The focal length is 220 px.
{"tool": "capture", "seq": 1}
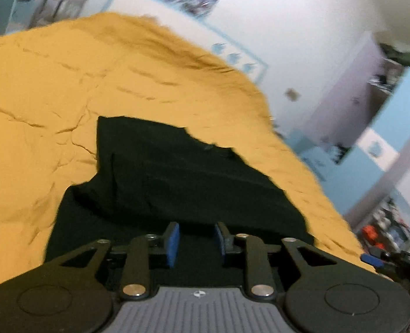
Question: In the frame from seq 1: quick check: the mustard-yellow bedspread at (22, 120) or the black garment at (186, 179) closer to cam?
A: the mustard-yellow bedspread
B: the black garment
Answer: A

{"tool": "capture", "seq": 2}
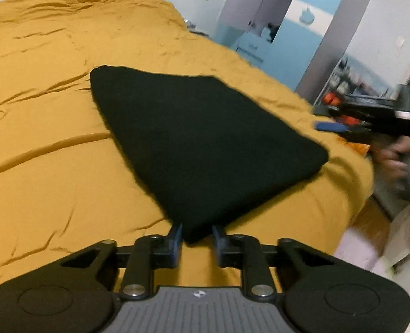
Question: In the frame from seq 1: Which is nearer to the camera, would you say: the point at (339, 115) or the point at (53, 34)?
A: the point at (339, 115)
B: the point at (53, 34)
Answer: B

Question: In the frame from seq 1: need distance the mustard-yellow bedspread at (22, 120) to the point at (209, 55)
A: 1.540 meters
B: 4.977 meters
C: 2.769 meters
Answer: A

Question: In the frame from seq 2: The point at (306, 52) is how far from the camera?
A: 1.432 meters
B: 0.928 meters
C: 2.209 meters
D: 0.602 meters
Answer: A

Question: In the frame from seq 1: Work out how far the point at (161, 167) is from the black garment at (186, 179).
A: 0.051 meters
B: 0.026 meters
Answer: A

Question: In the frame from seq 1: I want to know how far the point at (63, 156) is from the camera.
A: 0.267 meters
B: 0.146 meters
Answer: A

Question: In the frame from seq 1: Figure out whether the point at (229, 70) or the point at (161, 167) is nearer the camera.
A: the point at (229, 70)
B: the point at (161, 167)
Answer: B

